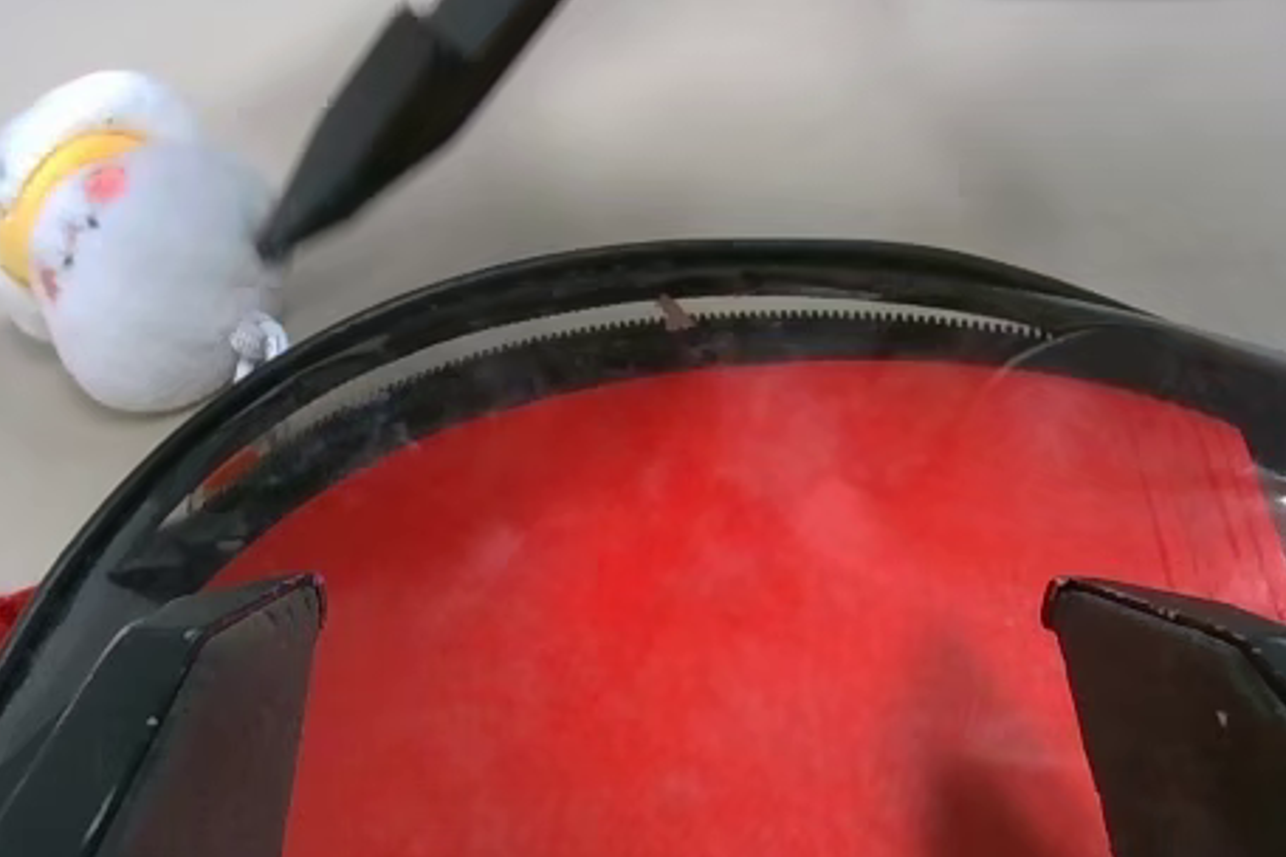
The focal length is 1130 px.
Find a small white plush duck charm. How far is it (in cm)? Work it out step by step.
Pixel: (125, 218)
Edge pixels: (45, 340), (225, 153)
Size in pixels = √((225 - 45)² + (340 - 153)²) = 260 px
Actual size ≈ 4.9 cm
Distance = focal length · actual size / size in pixels = 1130 · 4.9 / 260 = 21.3 cm
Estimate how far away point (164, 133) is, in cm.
21.9
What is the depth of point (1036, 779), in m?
0.110
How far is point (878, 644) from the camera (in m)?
0.122
